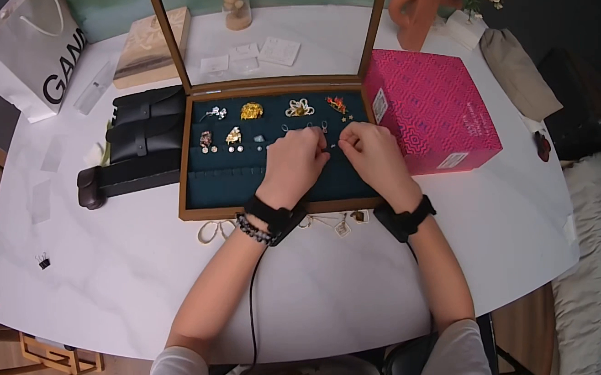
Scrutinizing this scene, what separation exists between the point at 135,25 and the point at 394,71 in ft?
2.23

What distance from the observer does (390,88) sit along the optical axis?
0.44 metres

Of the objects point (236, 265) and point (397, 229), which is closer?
point (236, 265)

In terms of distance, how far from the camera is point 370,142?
380mm

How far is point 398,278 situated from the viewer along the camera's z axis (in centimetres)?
43.4

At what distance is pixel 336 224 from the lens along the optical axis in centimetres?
46.5

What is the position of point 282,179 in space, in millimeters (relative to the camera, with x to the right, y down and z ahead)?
(-23, -10, 357)

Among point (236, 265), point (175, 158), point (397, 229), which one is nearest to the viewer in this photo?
point (236, 265)

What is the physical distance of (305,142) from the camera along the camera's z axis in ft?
1.23

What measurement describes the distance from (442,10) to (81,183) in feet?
3.37

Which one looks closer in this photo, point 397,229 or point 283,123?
point 397,229

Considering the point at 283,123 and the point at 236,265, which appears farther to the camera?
the point at 283,123

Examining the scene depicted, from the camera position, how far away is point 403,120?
1.360 ft

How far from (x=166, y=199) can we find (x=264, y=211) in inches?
8.60

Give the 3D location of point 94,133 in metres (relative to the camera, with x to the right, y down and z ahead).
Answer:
(-0.463, -0.128, 0.504)

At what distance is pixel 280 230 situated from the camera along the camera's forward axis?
1.177 ft

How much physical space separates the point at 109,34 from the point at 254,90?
570 mm

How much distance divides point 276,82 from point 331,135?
148 mm

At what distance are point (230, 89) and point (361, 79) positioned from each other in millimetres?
260

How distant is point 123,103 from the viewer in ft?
1.58

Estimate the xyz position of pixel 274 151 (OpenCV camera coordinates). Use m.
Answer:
(-0.035, -0.049, 0.381)

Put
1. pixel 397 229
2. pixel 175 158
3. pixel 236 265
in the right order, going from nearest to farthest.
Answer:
1. pixel 236 265
2. pixel 397 229
3. pixel 175 158

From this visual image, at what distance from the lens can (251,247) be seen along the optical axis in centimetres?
33.5
